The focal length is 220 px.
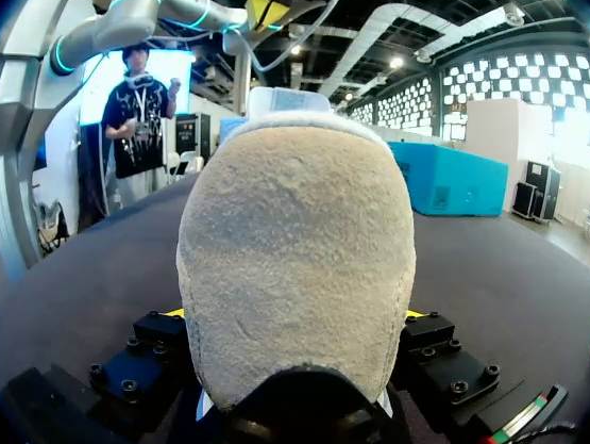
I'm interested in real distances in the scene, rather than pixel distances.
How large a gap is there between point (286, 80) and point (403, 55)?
405.0cm

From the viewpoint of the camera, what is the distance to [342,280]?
0.170 feet

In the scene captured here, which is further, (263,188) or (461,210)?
(461,210)

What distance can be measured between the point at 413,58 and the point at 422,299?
284.23 inches

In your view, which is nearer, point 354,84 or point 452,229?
point 452,229

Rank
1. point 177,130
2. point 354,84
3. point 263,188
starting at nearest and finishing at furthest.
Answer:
point 263,188 → point 177,130 → point 354,84

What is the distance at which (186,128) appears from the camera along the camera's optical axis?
167.31 inches

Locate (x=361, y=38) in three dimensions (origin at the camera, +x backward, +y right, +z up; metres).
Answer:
(-3.824, 1.592, 4.347)

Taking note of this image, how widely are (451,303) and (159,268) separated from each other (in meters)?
0.282

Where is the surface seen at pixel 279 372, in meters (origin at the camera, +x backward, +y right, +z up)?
(-0.048, -0.004, -0.038)

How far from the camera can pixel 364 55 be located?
15.806 feet

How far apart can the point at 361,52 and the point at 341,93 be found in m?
2.179

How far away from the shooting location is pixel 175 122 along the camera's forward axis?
3.993m

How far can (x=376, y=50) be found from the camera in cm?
457.6

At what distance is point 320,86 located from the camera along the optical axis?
21.999 feet

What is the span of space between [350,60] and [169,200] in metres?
6.679

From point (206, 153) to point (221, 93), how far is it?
7.918 feet

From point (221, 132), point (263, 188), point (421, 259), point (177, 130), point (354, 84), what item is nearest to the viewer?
point (263, 188)

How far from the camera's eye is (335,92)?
664.3 centimetres

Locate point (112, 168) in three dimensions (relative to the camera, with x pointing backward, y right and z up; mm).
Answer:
(-1725, -1926, 556)

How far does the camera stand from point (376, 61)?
5.234 m

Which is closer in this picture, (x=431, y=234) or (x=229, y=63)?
(x=431, y=234)

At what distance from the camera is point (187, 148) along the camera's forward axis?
4350 mm
